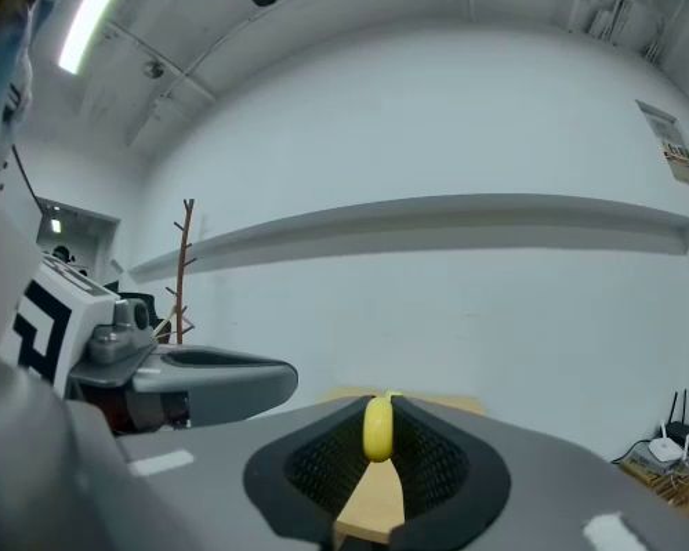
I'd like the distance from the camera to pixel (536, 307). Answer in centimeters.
About 56.0 cm
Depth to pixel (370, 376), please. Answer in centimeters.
About 79.8 cm
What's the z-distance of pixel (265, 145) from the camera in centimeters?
About 108.0 cm
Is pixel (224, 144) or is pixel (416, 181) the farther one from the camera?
Pixel (224, 144)
